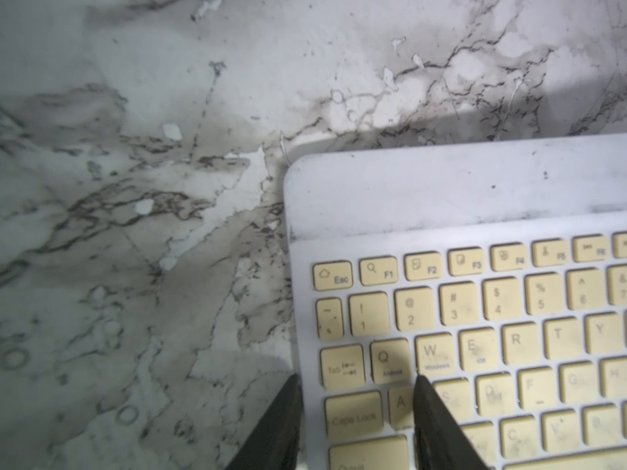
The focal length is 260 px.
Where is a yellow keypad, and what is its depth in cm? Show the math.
Pixel: (507, 255)
Endpoints: (490, 259), (527, 255)
Size in pixels = sqrt((527 - 490)^2 + (259 - 255)^2) = 37 px
Actual size: about 1.5 cm
Depth = focal length * actual size / size in pixels = 260 * 1.5 / 37 = 10.5 cm
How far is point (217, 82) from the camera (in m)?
0.085
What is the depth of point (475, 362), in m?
0.100
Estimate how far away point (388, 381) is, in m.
0.096
